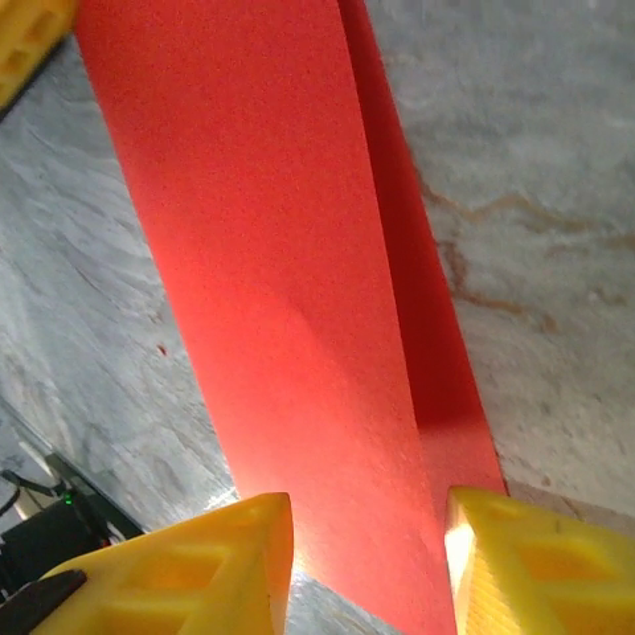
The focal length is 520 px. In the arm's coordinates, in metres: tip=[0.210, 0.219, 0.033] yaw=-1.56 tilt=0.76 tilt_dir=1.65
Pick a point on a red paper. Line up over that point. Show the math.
Red paper: at (249, 111)
Going straight down, the gripper lands at: (435, 455)
Error right in the image ≈ -0.047 m
Error up in the image ≈ 0.065 m
Image right, in the arm's axes = (cos(yaw), sin(yaw)) = (cos(-1.56), sin(-1.56)) = (0.011, -1.000)
Image up, in the arm's axes = (-sin(yaw), cos(yaw)) = (1.000, 0.011)
Move = error right × image right + error up × image up = -0.047 × (0.011, -1.000) + 0.065 × (1.000, 0.011) = (0.064, 0.048) m
Goal = tip + move = (0.210, 0.219) + (0.064, 0.048) = (0.274, 0.267) m
Length of the move = √(0.064² + 0.048²) = 0.080 m
Lined up before the move (within 0.02 m)? 0.080 ≥ 0.02, so no
